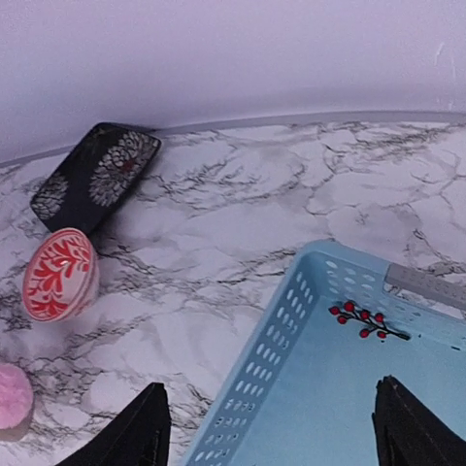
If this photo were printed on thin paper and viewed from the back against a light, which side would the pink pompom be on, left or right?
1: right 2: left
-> 1: right
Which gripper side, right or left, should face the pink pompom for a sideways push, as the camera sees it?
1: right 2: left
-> 2: left
